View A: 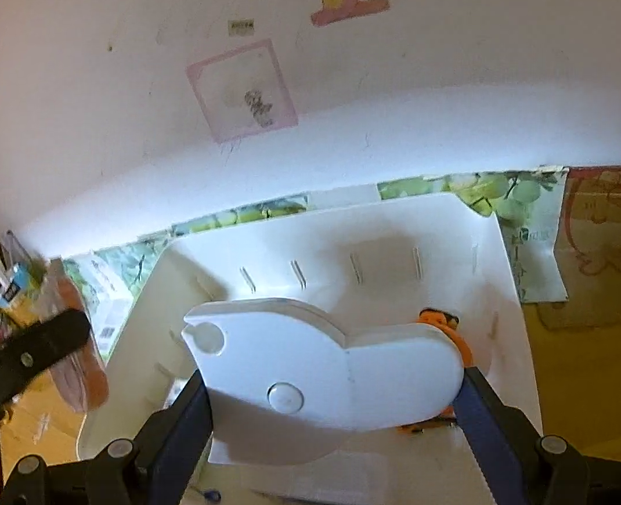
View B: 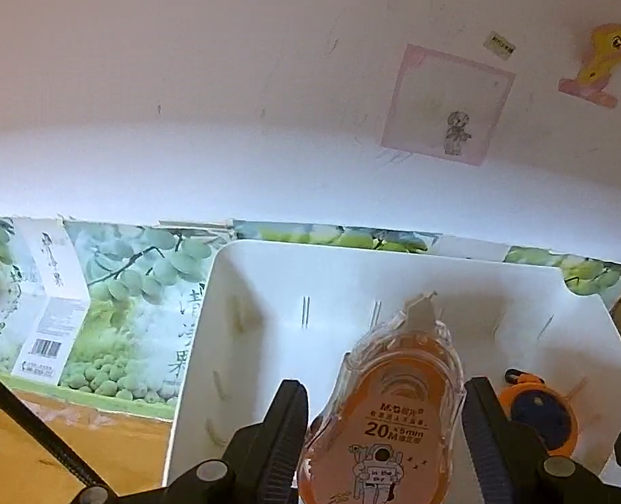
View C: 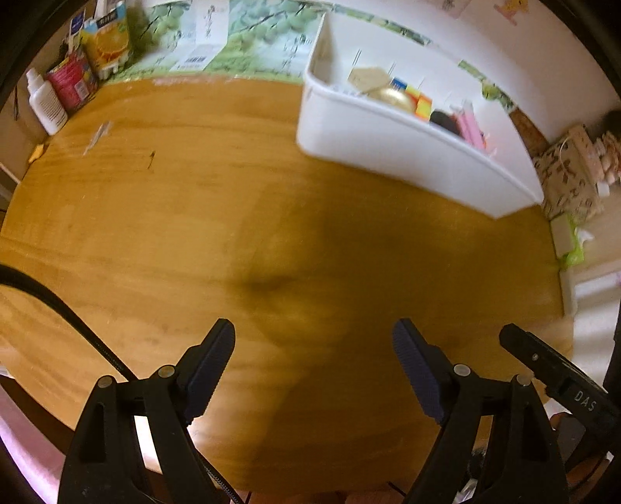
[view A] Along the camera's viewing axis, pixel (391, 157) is 255 mm out.
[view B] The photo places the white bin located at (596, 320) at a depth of 277 mm.
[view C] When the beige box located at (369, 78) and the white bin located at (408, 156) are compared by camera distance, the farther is the beige box.
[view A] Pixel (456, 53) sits 191 mm from the camera.
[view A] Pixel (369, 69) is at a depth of 212 mm.
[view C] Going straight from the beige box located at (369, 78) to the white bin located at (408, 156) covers 157 mm.
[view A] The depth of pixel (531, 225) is 265 mm.
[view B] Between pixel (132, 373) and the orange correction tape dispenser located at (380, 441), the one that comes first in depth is the orange correction tape dispenser located at (380, 441).
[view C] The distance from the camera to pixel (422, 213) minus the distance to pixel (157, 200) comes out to 56 mm.
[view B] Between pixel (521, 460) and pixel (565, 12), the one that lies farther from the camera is pixel (565, 12).
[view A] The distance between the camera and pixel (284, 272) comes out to 354 mm.
